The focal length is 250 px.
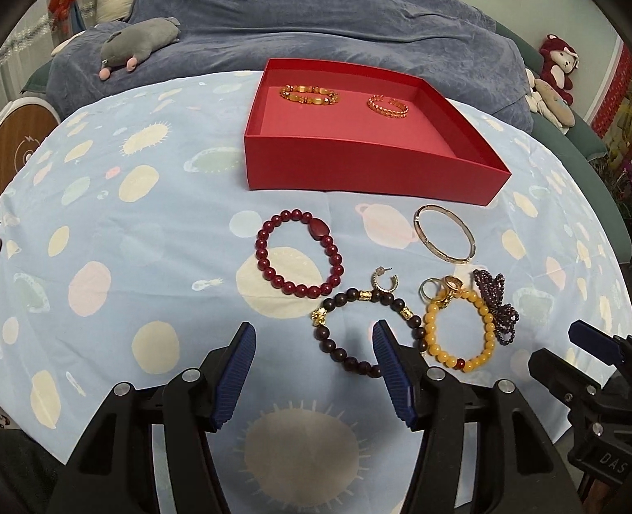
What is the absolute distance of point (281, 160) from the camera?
0.555 ft

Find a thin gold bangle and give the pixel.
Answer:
[443, 238]

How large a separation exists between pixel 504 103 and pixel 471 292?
46.90 inches

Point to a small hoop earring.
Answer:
(384, 279)

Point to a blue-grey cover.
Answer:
(312, 28)

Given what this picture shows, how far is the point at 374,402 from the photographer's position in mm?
122

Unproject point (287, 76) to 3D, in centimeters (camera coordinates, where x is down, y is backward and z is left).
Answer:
(-26.3, -29.9, 4.1)

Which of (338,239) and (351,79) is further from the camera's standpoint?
(351,79)

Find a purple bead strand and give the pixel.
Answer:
[497, 306]

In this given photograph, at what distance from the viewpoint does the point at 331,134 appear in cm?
24.8

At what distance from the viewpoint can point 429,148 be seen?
0.862ft

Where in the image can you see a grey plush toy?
(135, 36)

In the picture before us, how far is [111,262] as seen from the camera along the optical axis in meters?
0.145

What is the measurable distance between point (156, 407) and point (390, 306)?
0.454 ft

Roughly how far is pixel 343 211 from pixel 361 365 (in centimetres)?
11.2

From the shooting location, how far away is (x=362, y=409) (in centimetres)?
12.0

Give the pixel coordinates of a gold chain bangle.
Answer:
(388,107)

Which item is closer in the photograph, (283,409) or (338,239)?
(283,409)

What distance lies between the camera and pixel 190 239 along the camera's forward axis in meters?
0.163

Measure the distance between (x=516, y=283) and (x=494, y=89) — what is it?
1.179 m

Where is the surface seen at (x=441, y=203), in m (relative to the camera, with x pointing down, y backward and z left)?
(-0.050, -0.212, -0.117)

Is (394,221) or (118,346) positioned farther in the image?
(394,221)

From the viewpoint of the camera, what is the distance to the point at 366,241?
179 mm
